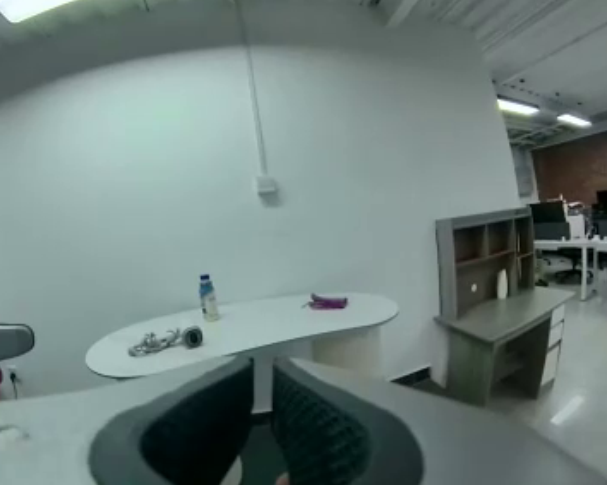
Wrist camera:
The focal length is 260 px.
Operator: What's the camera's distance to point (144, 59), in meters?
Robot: Around 1.125 m.
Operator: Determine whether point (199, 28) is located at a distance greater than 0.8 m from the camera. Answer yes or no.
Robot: yes
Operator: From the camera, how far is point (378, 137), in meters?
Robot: It's roughly 1.514 m from the lens.
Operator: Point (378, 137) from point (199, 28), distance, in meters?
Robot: It comes to 1.299 m.
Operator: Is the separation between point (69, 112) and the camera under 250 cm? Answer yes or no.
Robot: yes
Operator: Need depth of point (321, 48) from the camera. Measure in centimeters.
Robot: Its depth is about 140.8 cm.
